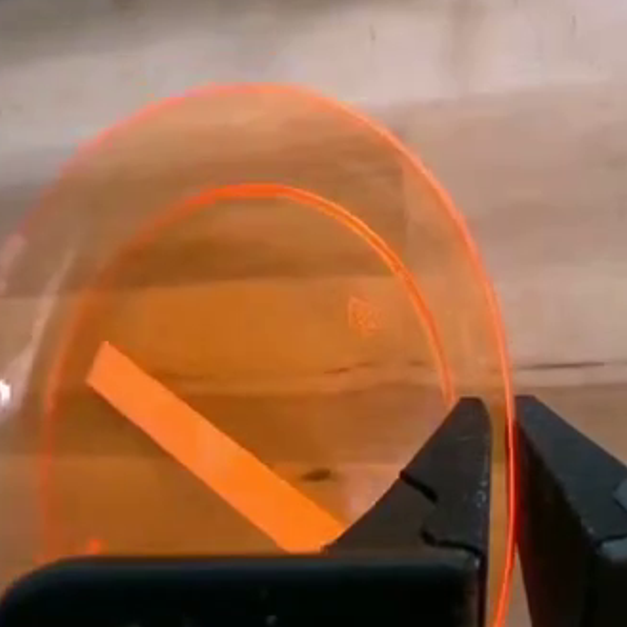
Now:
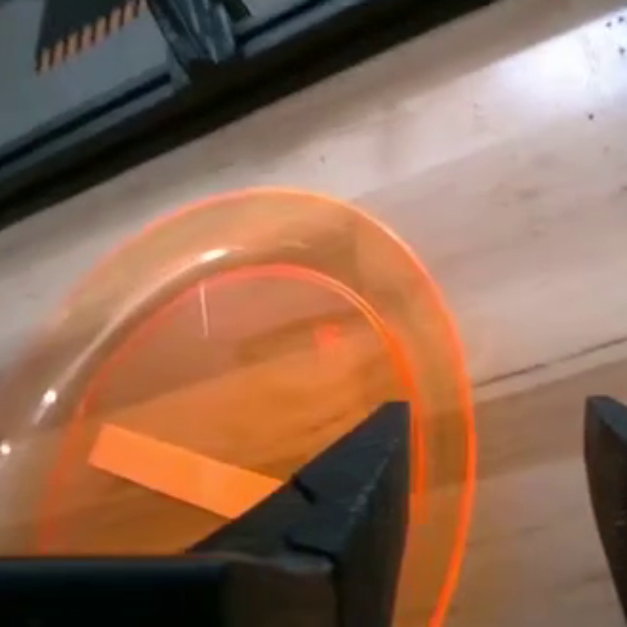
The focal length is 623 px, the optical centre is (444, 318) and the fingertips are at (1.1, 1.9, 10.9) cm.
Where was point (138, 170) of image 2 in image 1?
out of view
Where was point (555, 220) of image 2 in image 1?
out of view
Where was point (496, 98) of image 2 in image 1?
[600, 18]
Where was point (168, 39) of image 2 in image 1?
out of view
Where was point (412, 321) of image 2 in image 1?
[451, 284]
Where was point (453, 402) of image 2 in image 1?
[487, 385]
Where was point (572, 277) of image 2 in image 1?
out of view
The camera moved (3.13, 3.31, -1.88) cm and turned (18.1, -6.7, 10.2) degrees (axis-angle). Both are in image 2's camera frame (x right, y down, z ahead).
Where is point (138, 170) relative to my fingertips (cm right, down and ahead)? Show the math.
Match in image 1: out of view, so can't triangulate
Depth ~ 23.2 cm
Right of the camera = (x - centre x) * depth / focal length = (138 - 444) * 23.2 / 623 = -11.4 cm
Down from the camera = (y - centre y) * depth / focal length = (170 - 318) * 23.2 / 623 = -5.5 cm
Offset = (right, down, depth) - fingertips = (-11.4, -5.5, 23.2) - (1.1, 1.9, 10.9) = (-12.5, -7.4, 12.3) cm
Would the fingertips close on that exact spot? no
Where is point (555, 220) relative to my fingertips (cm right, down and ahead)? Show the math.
Match in image 1: out of view, so can't triangulate
Depth ~ 15.6 cm
Right of the camera = (x - centre x) * depth / focal length = (555 - 444) * 15.6 / 623 = 2.8 cm
Down from the camera = (y - centre y) * depth / focal length = (220 - 318) * 15.6 / 623 = -2.5 cm
Offset = (right, down, depth) - fingertips = (2.8, -2.5, 15.6) - (1.1, 1.9, 10.9) = (1.7, -4.4, 4.7) cm
Would the fingertips close on that exact spot? no
